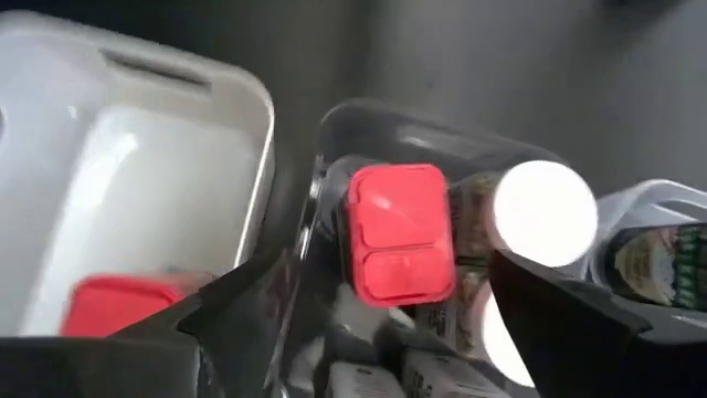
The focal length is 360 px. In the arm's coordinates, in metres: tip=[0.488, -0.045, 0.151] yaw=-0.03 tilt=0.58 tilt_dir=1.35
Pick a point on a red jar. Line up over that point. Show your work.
Red jar: at (399, 231)
Spot straight below the gripper: (365, 269)
Offset right in the picture ≈ 0.016 m
Offset up in the picture ≈ 0.016 m
Picture right, in the arm's axes = (cos(yaw), sin(yaw)) = (cos(-0.03), sin(-0.03)) = (1.000, -0.030)
Picture up, in the arm's axes = (-sin(yaw), cos(yaw)) = (0.030, 1.000)
Move = offset right × picture right + offset up × picture up = 0.016 × (1.000, -0.030) + 0.016 × (0.030, 1.000) = (0.016, 0.016) m
Target = tip + move = (0.488, -0.045) + (0.016, 0.016) = (0.504, -0.029) m
Distance to move = √(0.016² + 0.016²) = 0.023 m
Lined up to begin with (within 0.02 m)? 0.023 ≥ 0.02, so no
